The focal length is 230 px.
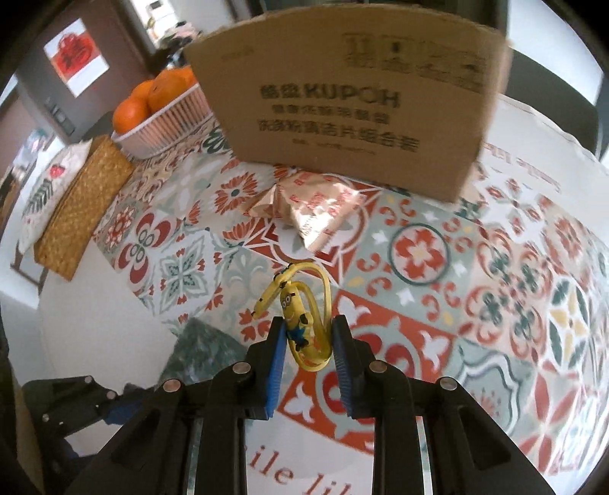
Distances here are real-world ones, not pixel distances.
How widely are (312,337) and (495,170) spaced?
0.258 m

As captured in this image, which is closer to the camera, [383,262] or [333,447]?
[333,447]

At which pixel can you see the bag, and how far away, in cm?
(316, 205), 17.1 cm

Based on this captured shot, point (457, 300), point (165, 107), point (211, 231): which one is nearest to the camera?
point (457, 300)

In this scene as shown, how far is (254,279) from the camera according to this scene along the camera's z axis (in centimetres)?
18.5

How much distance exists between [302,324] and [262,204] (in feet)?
0.348

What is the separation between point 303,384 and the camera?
146mm

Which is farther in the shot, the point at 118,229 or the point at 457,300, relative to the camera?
the point at 118,229

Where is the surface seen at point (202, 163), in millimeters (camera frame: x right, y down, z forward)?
(-140, -131, 270)

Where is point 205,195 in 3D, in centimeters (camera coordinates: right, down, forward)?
(-11.6, -7.6, 24.0)

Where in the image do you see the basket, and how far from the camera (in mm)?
(167, 117), 263 mm

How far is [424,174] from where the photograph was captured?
16.0 cm

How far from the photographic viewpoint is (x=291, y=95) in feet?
0.459

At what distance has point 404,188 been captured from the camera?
0.186 m

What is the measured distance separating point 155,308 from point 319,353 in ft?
0.584

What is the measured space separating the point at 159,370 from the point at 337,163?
250 millimetres

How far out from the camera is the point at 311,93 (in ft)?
0.437

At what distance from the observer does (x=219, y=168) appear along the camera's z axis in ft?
0.840

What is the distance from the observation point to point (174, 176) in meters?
0.276
